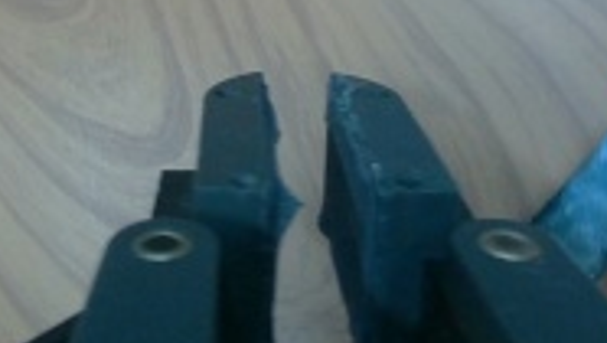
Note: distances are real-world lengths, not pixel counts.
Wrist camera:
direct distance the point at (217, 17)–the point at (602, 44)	7.4 cm.
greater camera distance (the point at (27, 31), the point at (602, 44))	The point at (27, 31).
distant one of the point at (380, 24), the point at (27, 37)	The point at (27, 37).
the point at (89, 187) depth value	14.7 cm.
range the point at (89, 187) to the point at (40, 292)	2.3 cm.
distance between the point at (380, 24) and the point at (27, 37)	8.3 cm.
